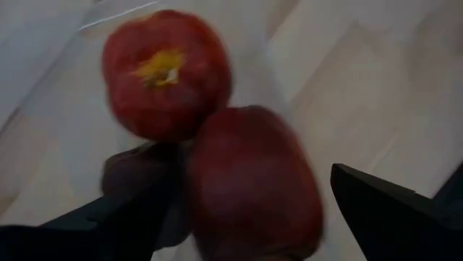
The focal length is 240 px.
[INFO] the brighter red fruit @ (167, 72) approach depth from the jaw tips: 0.034 m.
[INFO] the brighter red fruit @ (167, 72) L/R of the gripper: Left.
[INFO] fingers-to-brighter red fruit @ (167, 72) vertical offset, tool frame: 0.042 m up.
